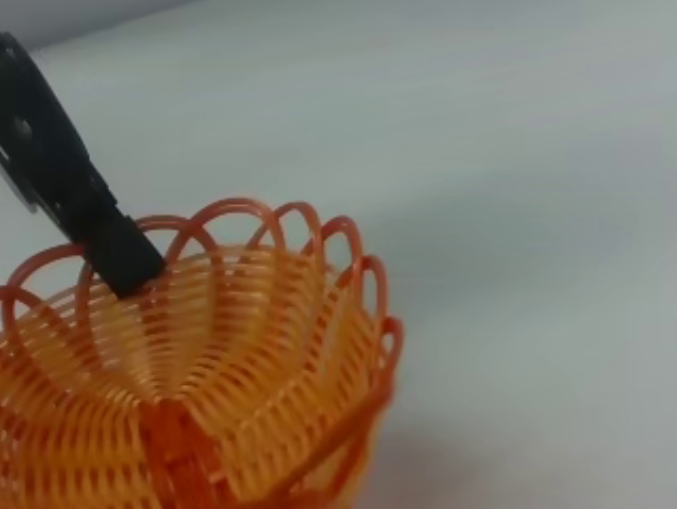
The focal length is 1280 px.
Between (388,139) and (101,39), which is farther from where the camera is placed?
(101,39)

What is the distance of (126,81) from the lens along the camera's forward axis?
2.453 ft

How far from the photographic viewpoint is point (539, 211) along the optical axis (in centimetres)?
51.0

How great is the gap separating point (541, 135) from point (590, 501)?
253 mm

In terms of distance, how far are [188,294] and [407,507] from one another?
97 millimetres

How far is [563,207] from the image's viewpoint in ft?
1.67

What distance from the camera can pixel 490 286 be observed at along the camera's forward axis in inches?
18.23

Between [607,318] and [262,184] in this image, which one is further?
[262,184]

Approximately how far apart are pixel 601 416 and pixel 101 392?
0.15 meters

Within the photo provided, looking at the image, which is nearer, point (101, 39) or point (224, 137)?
point (224, 137)

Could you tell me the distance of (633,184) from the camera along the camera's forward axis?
0.52 meters

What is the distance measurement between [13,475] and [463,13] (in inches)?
18.46

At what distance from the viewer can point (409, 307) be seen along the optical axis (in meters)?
0.46

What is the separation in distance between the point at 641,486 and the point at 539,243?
148 mm

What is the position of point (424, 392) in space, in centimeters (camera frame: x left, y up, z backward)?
(-2.7, -4.4, -41.1)

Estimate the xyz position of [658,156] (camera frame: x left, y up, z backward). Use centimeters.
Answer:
(-13.0, 4.0, -53.5)

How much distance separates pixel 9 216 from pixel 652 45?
323 mm

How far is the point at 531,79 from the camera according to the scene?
635 mm

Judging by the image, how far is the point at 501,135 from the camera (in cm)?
58.2

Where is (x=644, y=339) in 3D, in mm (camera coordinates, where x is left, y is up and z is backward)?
(-97, -27, -418)

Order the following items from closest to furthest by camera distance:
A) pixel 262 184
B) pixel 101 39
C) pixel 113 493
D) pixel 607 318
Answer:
pixel 113 493, pixel 607 318, pixel 262 184, pixel 101 39

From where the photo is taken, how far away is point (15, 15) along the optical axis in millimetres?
844

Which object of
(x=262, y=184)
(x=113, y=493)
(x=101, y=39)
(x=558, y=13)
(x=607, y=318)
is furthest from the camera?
(x=101, y=39)
